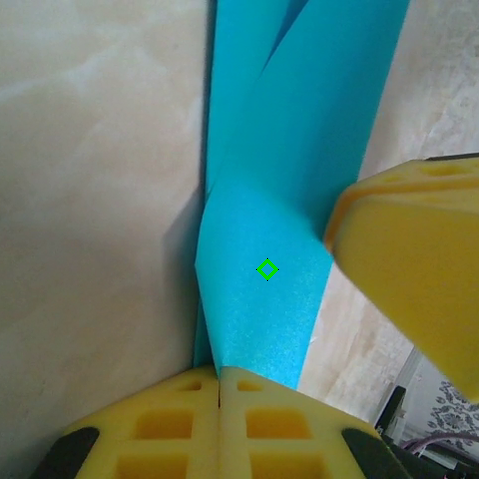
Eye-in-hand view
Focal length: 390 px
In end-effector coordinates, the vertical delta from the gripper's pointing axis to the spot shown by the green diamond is 26 mm up.
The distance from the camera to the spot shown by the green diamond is 91 mm.
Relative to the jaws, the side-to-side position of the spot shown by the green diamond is 11 mm right.
